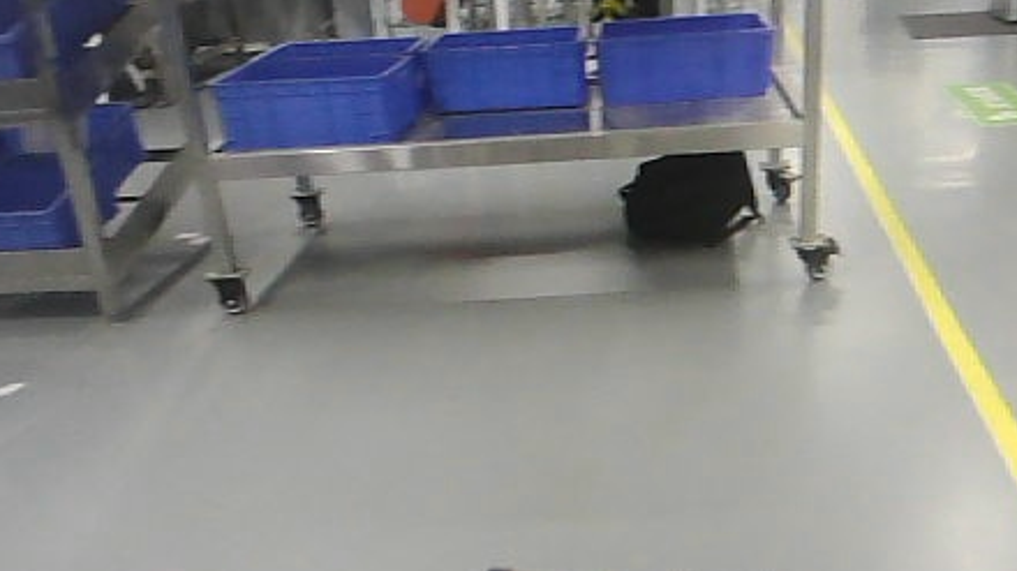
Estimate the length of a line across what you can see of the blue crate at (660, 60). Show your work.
Actual size ≈ 42.8 cm
Edges: (599, 64), (769, 53)
Size in the image = sqrt((769 - 599)^2 + (64 - 53)^2) = 170 px
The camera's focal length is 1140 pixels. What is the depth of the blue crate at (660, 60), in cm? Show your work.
Distance from the camera = focal length * actual size / size in the image = 1140 * 42.8 / 170 = 287.0 cm
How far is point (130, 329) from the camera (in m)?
2.711
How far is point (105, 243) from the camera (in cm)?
274.5
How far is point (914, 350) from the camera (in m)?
2.390
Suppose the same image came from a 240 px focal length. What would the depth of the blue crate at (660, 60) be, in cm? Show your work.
Distance from the camera = focal length * actual size / size in the image = 240 * 42.8 / 170 = 60.4 cm
